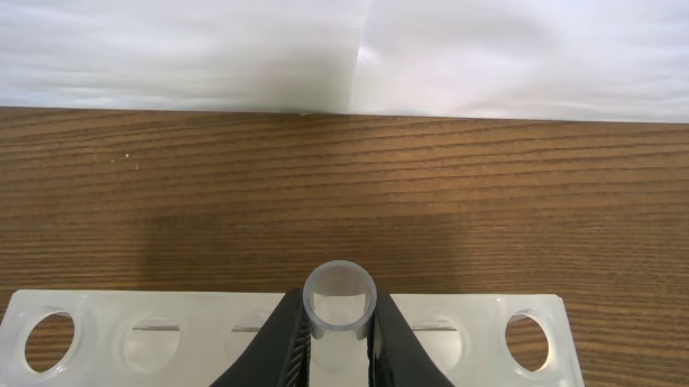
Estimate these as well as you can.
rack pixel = (93, 330)
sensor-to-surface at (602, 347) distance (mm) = 207
